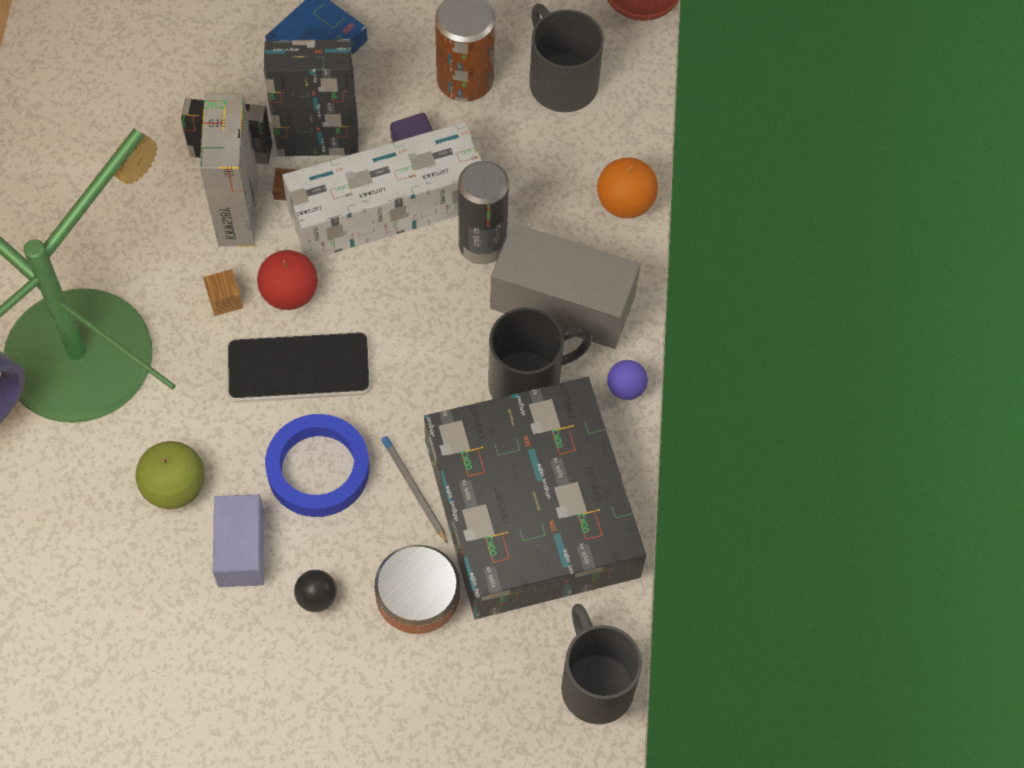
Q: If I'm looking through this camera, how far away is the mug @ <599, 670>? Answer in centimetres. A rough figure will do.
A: 184
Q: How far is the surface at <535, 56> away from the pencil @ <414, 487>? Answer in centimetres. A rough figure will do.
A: 51
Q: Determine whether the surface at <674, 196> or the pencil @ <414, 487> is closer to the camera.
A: pencil @ <414, 487>
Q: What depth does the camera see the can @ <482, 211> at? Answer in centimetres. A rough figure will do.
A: 193
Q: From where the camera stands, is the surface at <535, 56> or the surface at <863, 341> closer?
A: surface at <535, 56>
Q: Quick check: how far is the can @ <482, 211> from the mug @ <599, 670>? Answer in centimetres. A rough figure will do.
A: 49
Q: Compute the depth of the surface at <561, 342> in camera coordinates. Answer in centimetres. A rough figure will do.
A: 189
